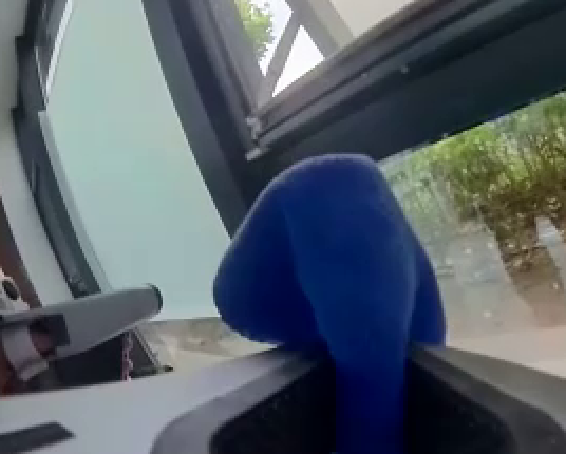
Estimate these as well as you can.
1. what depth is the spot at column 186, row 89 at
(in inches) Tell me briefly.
Roughly 18.4 inches from the viewpoint.
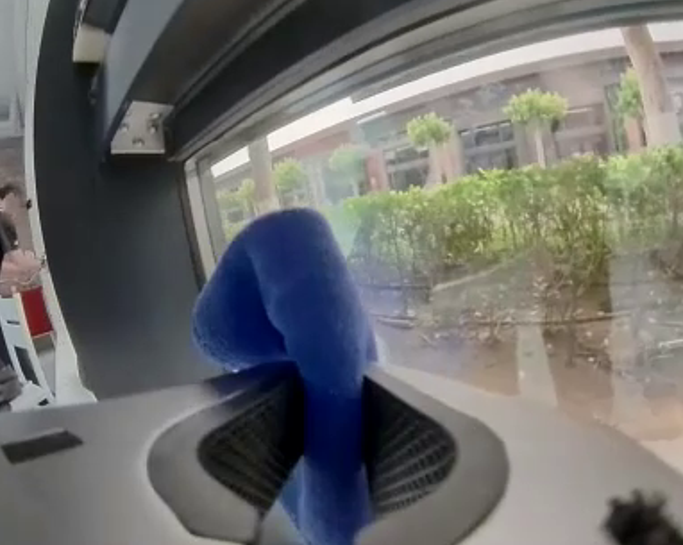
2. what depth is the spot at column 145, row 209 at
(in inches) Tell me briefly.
Roughly 7.1 inches from the viewpoint.
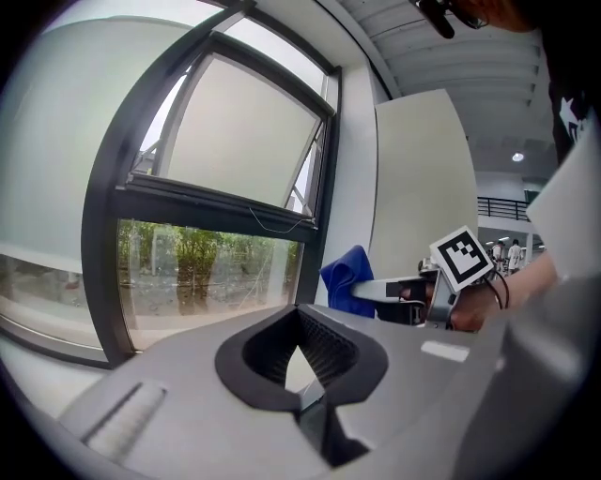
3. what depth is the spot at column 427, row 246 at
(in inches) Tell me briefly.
Roughly 16.1 inches from the viewpoint.
